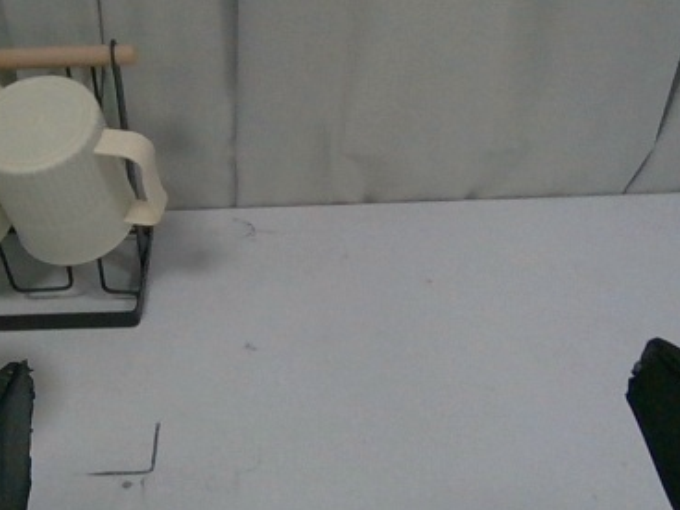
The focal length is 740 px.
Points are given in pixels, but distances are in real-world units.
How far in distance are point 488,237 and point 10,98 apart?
1.245ft

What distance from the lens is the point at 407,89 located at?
1.854ft

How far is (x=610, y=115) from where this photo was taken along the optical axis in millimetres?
605

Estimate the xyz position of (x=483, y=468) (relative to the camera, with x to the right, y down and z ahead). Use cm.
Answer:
(7.6, 11.5, 42.2)

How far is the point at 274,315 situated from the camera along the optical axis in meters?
0.518

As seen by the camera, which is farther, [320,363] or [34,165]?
[320,363]

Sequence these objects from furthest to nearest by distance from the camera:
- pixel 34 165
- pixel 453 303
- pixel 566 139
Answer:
pixel 566 139 → pixel 453 303 → pixel 34 165

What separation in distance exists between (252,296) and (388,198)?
17.0 centimetres

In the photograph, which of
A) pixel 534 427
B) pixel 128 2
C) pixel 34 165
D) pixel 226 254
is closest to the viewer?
pixel 34 165

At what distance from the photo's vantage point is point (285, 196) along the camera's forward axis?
2.058ft

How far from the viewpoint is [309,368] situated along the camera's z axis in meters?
0.477

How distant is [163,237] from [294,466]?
25.1 centimetres

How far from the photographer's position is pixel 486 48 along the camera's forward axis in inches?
21.66

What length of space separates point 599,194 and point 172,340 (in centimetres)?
39.6

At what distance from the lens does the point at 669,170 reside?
0.655 metres

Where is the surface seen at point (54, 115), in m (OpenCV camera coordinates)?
(-0.163, -0.080, 0.400)

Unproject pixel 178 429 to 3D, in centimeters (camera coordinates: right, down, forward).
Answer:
(-9.5, 10.2, 42.8)

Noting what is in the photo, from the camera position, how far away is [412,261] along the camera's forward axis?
57.9 cm

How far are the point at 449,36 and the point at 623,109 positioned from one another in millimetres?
161

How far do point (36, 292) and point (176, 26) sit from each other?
0.708 ft

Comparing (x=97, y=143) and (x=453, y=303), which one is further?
(x=453, y=303)

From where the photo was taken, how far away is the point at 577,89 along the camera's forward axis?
58.5 cm

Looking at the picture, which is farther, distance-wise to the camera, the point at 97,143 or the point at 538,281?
the point at 538,281
